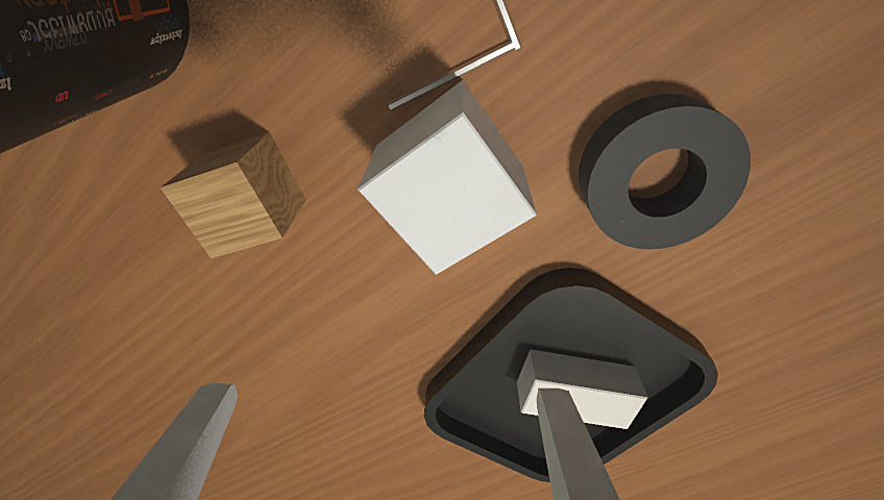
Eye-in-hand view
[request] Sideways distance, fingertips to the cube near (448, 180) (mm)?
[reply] right: 14 mm
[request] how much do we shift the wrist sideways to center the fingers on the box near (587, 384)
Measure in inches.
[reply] right: 3.6 in
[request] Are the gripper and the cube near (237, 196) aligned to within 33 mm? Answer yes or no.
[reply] no
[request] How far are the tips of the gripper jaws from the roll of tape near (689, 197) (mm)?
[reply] ~171 mm
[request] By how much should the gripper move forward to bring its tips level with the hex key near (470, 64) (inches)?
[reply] ~5.3 in
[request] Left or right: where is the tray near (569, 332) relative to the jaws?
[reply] right
